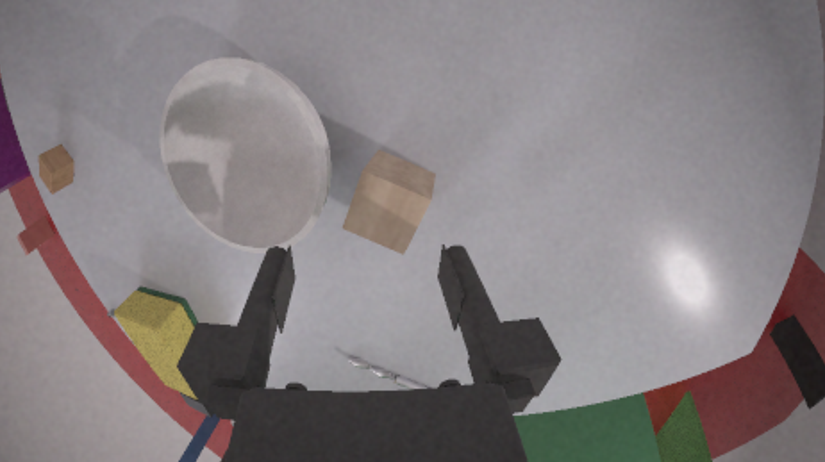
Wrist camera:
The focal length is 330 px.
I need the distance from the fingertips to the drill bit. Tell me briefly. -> The drill bit sits 0.115 m from the gripper's fingertips.
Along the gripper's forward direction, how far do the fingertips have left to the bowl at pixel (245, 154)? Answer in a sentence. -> The gripper's remaining advance to be level with the bowl is 0.040 m.
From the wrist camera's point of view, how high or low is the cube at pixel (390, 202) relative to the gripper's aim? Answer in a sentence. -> The vertical component of the cube at pixel (390, 202)'s offset from the gripper axis, in the wrist image, is 0.027 m up.
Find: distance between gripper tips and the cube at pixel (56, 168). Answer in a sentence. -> From the fingertips, the distance to the cube at pixel (56, 168) comes to 0.272 m.
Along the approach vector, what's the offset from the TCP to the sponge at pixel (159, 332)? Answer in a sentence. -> Counting only the direction the gripper points, the sponge at pixel (159, 332) is ahead of the jaw tips by 0.035 m.
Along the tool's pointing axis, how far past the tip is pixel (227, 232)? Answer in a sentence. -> Only counting the approach direction, pixel (227, 232) is forward of the fingertip plane by 0.023 m.
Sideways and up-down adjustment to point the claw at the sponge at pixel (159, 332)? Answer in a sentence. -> To point right at the sponge at pixel (159, 332), I need to shift 0.158 m left and 0.093 m down.
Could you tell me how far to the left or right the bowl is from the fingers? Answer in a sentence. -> The lateral offset of the bowl from the gripper fingertips is 0.058 m left.
